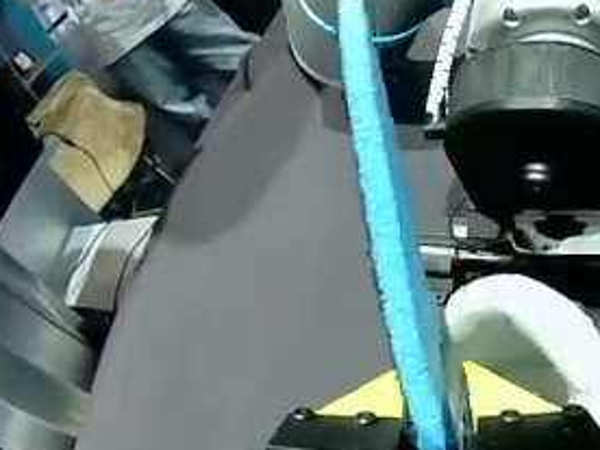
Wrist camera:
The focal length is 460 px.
Q1. At what distance from the camera does pixel column 131, row 157 appear?
(A) 89.6 cm
(B) 177.8 cm
A1. B

Q2. At what distance from the camera does pixel column 535, row 338 appear?
(A) 10.3 cm
(B) 5.5 cm
A2. A

Q3. At what distance from the camera does pixel column 244, row 203 appear?
(A) 26.9 cm
(B) 40.0 cm
A3. B

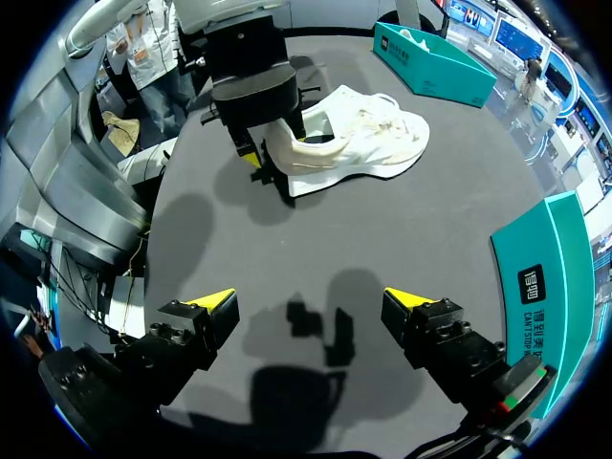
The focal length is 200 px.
Q4. At what distance from the camera does the white shoe located at column 363, row 143 appear?
(A) 25.1 cm
(B) 51.5 cm
A4. A

Q5. At what distance from the camera does pixel column 394, row 368 appear?
(A) 19.3 cm
(B) 11.3 cm
A5. A

Q6. At what distance from the camera does pixel column 290, row 117 appear?
(A) 23.2 cm
(B) 53.8 cm
(C) 35.4 cm
(D) 15.3 cm
A6. A

